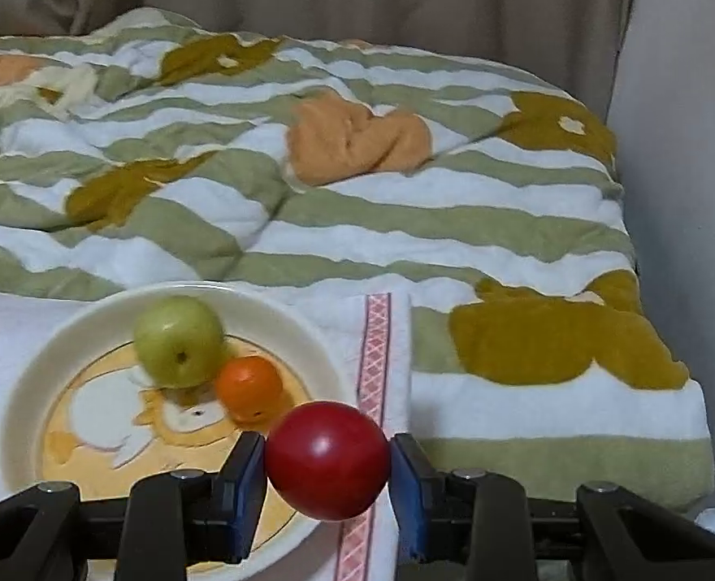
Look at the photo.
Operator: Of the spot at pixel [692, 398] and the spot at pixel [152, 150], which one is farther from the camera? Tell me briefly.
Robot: Probably the spot at pixel [152, 150].
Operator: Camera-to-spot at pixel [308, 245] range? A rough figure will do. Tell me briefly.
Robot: I'd say 0.76 metres.
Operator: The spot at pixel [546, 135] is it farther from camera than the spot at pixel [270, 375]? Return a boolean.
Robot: True
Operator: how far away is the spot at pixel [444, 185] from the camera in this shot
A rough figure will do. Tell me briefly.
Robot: The depth is 0.84 metres.
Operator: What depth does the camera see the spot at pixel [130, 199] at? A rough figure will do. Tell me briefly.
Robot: Roughly 0.75 metres.
